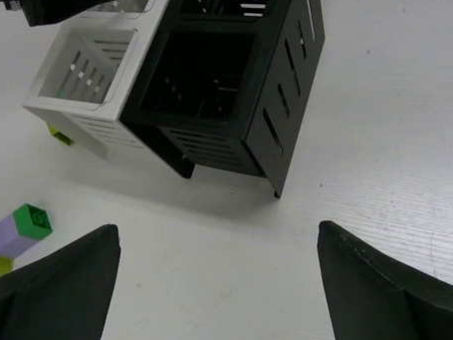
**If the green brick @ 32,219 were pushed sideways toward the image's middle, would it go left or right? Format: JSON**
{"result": "right"}

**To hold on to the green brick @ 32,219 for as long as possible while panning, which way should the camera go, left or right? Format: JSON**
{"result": "left"}

